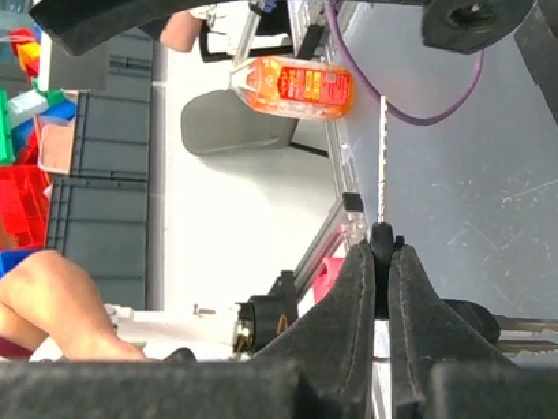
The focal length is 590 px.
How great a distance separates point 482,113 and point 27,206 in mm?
2109

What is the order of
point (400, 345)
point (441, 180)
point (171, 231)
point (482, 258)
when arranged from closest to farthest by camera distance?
point (400, 345)
point (482, 258)
point (441, 180)
point (171, 231)

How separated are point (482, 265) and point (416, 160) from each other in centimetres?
18.4

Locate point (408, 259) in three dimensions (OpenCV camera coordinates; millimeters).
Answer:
(28, 11, 125)

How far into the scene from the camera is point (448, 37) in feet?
0.51

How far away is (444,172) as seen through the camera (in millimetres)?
634

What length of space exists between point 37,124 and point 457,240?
233.5 cm

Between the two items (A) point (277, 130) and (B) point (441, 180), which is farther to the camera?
(A) point (277, 130)

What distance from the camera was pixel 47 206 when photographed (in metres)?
2.37

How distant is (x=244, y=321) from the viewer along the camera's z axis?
1.05 metres

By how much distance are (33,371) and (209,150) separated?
8.568 feet

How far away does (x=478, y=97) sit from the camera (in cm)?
57.5

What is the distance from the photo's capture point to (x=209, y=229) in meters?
2.46

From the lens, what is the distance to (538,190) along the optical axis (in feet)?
1.57

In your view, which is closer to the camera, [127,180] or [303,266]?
[303,266]

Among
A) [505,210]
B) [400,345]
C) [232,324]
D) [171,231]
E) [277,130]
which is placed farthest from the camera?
[277,130]

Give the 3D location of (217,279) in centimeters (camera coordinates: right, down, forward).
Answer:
(-22.0, 26.1, 235.1)

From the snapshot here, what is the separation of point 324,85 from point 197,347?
0.49m

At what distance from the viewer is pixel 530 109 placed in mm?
493

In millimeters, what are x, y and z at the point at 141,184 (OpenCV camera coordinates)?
(-531, -102, 2489)

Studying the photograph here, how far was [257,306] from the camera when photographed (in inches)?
41.76

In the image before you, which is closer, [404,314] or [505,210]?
[404,314]

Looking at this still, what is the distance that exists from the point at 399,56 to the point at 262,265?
1.75m
